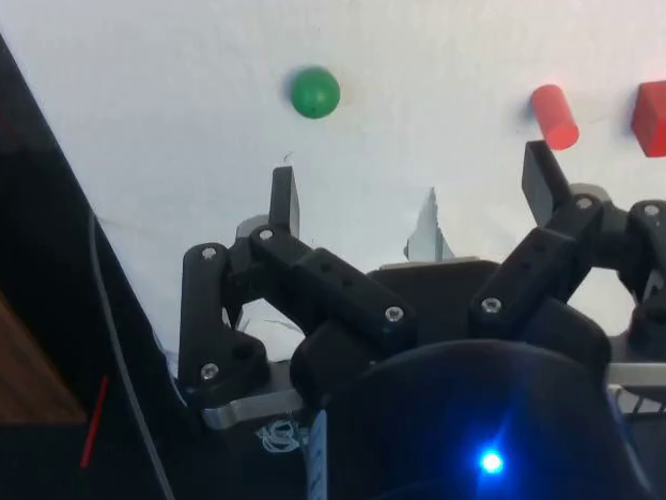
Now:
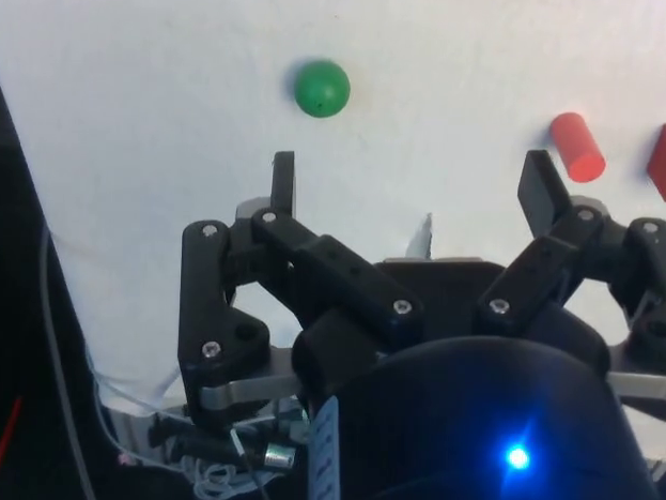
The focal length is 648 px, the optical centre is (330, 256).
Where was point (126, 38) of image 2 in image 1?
[143, 69]
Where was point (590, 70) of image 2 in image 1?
[559, 45]
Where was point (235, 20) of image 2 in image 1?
[232, 43]
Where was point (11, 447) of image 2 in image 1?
[102, 419]
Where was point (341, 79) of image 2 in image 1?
[330, 83]
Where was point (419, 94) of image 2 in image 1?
[404, 85]
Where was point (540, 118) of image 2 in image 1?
[520, 92]
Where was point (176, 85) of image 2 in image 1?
[191, 102]
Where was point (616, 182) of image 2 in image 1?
[603, 141]
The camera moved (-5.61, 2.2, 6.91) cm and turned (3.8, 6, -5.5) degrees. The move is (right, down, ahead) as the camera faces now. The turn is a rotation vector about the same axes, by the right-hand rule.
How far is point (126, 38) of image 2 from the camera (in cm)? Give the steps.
Same point in image 1: (143, 69)
Lens distortion: small
Without the rotation = (143, 69) rotated by (-3.8, -6, 5.5) degrees = (89, 89)
Disparity in y = 89 - 38 = 51 px
Pixels from centre = 89 - 256 = -167 px
Depth = (focal length * move down - pixels from centre * move ahead) / disparity = (648 * 2.2 - (-167) * 6.91) / 51 = (1425.6 - (-1153.97)) / 51 = 2579.57 / 51 = 50.6 cm
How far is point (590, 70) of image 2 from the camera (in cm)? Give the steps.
Same point in image 1: (559, 45)
Lens distortion: small
Without the rotation = (559, 45) rotated by (-3.8, -6, 5.5) degrees = (498, 116)
Disparity in x = 498 - 590 = -92 px
Pixels from centre = 498 - 330 = 168 px
Depth = (focal length * move right - pixels from centre * move ahead) / disparity = (648 * (-5.61) - 168 * 6.91) / (-92) = (-3635.28 - 1160.88) / (-92) = -4796.16 / (-92) = 52.1 cm
